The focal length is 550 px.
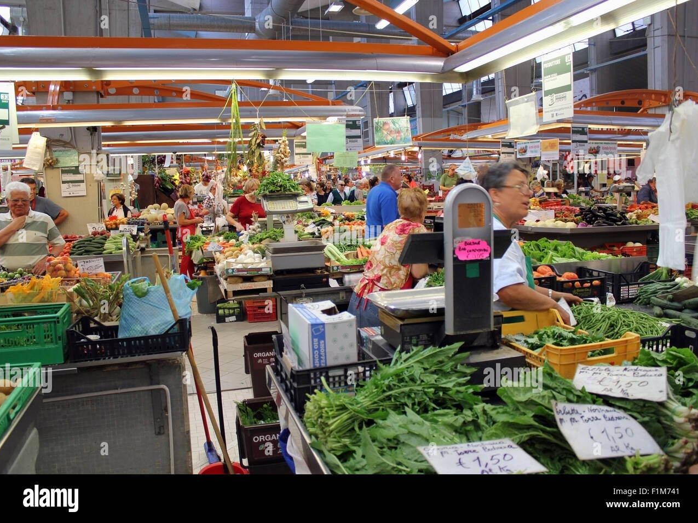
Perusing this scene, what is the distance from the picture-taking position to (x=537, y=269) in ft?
17.0

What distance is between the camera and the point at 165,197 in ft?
58.6

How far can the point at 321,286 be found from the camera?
21.1 feet

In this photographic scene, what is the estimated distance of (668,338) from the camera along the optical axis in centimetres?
305

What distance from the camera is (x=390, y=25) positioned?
21.6 meters

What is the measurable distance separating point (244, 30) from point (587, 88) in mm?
16127

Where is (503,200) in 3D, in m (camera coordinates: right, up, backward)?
(0.92, 0.36, -3.28)

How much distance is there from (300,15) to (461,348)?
68.0 feet

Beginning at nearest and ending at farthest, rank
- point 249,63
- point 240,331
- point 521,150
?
point 249,63
point 240,331
point 521,150

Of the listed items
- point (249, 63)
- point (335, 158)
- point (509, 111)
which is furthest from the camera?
point (335, 158)

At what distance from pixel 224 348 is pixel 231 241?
6.50ft

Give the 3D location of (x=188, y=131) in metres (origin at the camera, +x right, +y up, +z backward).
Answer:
(-3.23, 2.63, -11.09)

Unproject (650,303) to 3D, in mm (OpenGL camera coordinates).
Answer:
(2497, -347, -4543)

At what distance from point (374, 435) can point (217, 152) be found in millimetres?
14599

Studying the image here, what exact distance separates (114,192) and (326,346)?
11926 mm

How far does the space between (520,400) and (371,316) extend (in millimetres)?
2859

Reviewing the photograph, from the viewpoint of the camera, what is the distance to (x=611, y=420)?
1.81 metres

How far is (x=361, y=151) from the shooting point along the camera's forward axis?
11.3 meters

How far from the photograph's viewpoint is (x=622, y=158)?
23.0 metres

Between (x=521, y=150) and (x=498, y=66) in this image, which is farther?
(x=521, y=150)

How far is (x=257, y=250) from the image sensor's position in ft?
23.4

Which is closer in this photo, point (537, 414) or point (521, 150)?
point (537, 414)

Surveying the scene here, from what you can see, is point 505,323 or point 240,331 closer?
point 505,323
